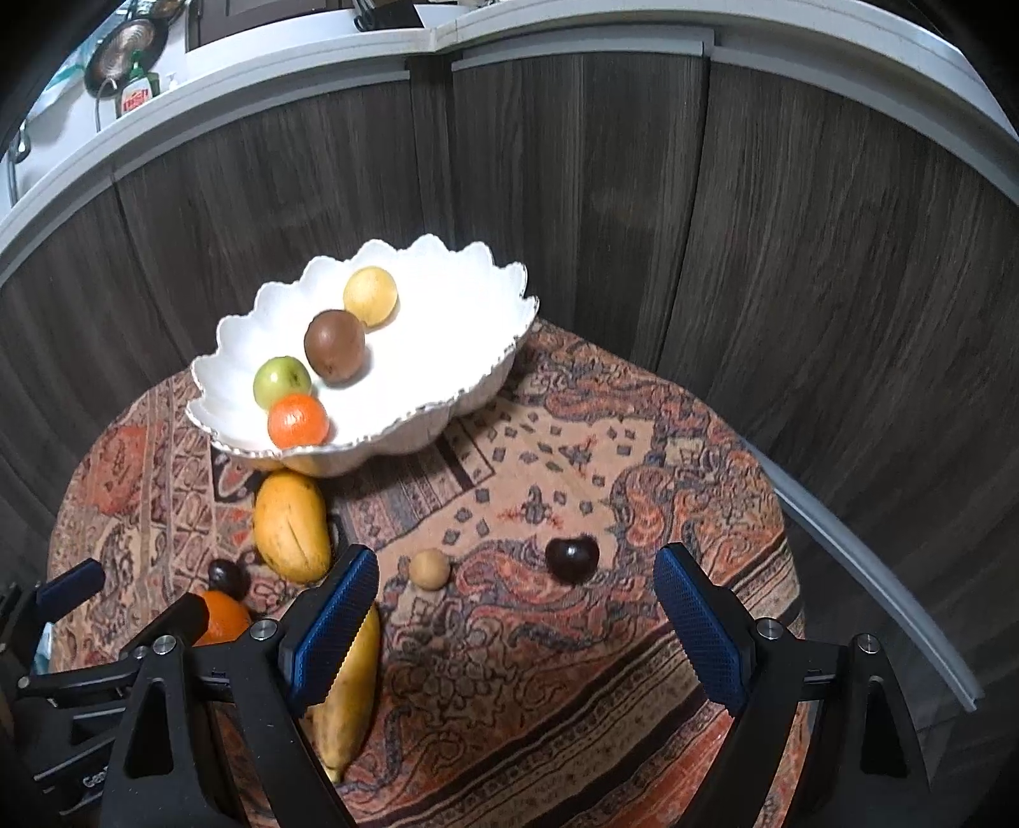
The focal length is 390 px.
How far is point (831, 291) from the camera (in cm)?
19.1
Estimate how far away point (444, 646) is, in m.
0.179
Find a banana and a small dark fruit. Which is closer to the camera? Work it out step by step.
Banana: at (341, 720), depth ≈ 12.9 cm
Small dark fruit: at (571, 558), depth ≈ 19.1 cm
Comparison: 12.9 < 19.1
Closer to the camera: banana
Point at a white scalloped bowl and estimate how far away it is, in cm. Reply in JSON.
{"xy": [444, 355], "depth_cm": 32.3}
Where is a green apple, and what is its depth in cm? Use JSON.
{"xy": [285, 375], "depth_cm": 25.5}
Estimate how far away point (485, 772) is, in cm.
13.4
